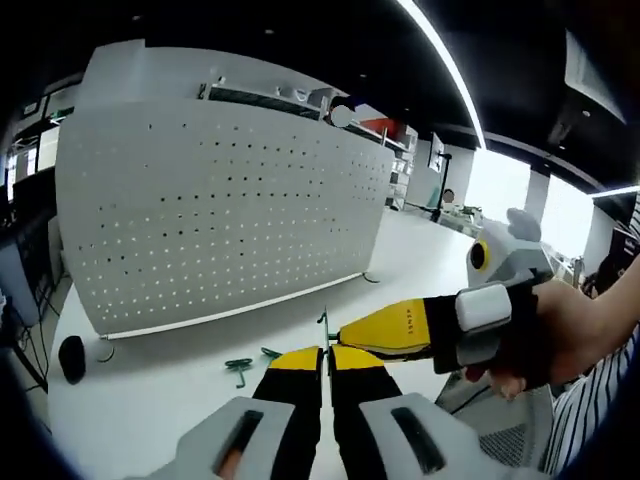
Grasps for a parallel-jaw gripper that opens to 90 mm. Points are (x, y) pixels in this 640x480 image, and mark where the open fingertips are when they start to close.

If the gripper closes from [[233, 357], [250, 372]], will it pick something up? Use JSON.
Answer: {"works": true}

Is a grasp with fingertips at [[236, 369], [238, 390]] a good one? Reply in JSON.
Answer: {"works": false, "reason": "misses"}

